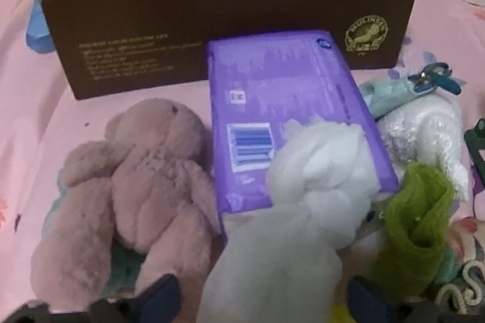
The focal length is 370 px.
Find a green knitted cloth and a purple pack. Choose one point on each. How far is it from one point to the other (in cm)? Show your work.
Green knitted cloth: at (413, 229), depth ≈ 17.5 cm
Purple pack: at (286, 96), depth ≈ 22.5 cm
Offset in the image plane ≈ 10.1 cm
Depth offset = 22.5 − 17.5 = 5.0 cm
Straight-line distance = √(offset in the image plane² + depth offset²) = √(10.1² + 5.0²) = 11.3 cm
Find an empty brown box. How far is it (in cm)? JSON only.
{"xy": [233, 9], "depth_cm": 24.8}
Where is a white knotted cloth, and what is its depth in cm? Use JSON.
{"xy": [296, 210], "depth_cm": 15.2}
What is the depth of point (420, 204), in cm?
18.2
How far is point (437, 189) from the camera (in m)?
0.186
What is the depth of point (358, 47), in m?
0.310
